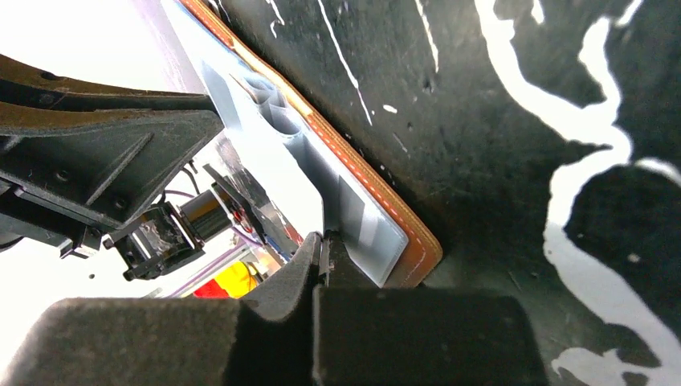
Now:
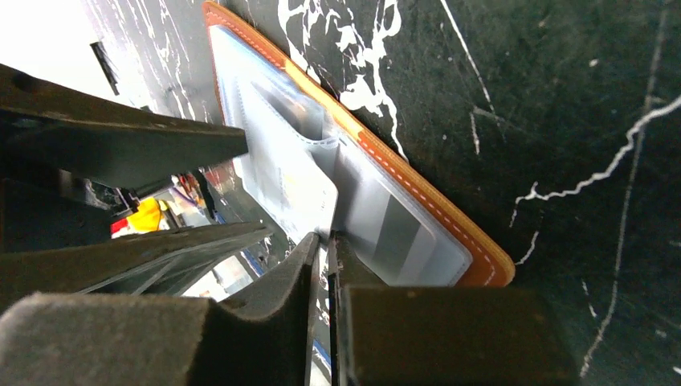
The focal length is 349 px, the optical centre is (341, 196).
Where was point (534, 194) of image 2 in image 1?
moved
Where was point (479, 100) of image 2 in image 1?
moved
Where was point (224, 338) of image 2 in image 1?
on the gripper
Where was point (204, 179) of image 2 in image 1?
[247, 203]
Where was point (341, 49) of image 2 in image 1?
out of view
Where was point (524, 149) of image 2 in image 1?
moved
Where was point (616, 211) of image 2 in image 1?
moved
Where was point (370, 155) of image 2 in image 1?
moved
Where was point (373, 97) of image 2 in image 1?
out of view
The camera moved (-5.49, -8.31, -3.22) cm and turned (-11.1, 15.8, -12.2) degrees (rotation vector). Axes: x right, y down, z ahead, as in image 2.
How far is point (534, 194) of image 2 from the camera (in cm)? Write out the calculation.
Match in image 1: it moved, so can't triangulate
Depth by eye: about 7.5 cm
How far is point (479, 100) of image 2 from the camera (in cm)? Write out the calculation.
Match in image 1: it moved, so can't triangulate
Depth by eye: about 7.5 cm
